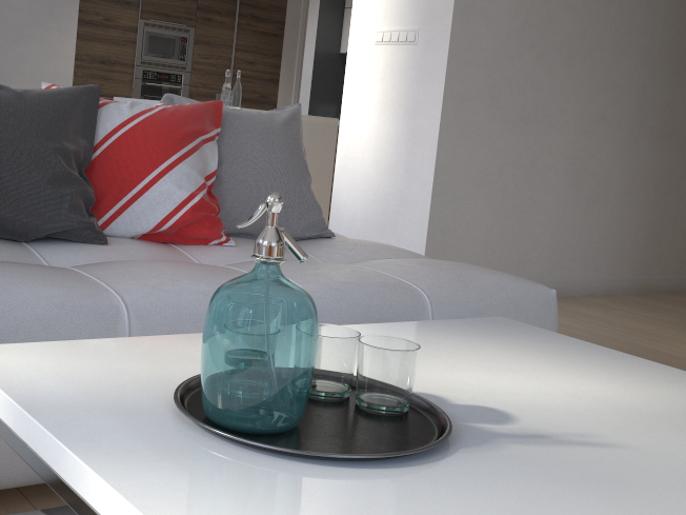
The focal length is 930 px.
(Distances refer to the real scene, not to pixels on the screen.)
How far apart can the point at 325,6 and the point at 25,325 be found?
6839mm

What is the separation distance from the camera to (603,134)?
521cm

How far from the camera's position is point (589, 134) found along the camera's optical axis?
5.14m

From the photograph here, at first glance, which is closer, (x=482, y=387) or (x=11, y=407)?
(x=11, y=407)

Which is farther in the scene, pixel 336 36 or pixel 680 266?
pixel 336 36

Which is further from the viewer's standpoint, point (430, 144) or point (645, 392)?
point (430, 144)

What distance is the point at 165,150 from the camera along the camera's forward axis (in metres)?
2.51

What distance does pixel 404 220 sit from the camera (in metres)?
4.61

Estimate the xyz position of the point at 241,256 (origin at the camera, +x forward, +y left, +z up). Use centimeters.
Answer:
(249, 27, 0)

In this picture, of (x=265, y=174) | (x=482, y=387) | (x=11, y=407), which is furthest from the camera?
(x=265, y=174)

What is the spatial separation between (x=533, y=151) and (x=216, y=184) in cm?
258

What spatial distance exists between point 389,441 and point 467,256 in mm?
3685

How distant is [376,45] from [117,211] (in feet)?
8.66

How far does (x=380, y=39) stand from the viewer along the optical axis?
473 centimetres

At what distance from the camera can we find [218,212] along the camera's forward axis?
2.61 meters

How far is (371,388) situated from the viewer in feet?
3.78

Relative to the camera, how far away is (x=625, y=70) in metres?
5.23

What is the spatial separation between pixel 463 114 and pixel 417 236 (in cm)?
63

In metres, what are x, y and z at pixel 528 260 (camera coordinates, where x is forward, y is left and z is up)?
(4.99, -0.97, -0.01)

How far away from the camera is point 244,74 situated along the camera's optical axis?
9.27 meters

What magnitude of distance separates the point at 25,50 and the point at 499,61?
4844mm

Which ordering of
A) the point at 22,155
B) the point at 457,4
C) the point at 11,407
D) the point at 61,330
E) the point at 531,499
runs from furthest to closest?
the point at 457,4
the point at 22,155
the point at 61,330
the point at 11,407
the point at 531,499

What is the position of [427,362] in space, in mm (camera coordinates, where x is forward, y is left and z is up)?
(1455, -129, -160)
